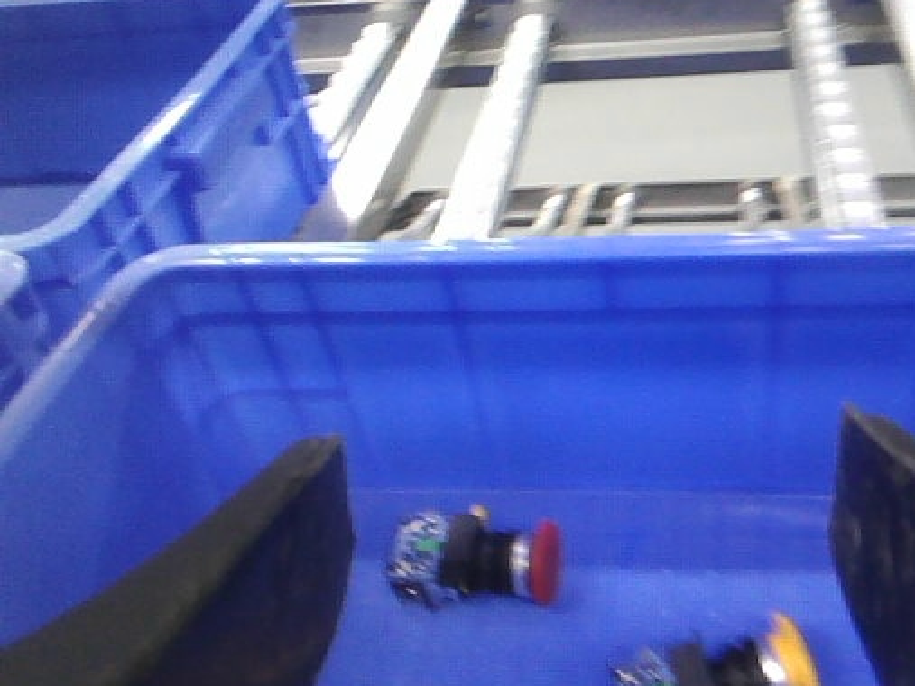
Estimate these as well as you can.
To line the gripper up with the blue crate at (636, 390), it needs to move 1 in right.
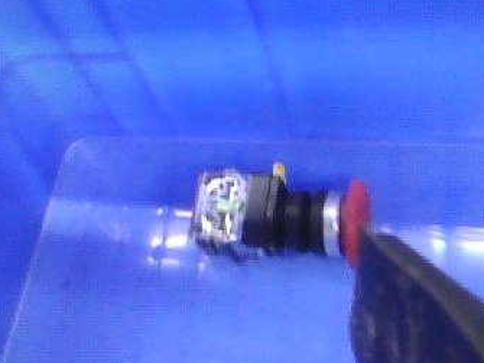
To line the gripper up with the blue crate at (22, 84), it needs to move 3 in left.
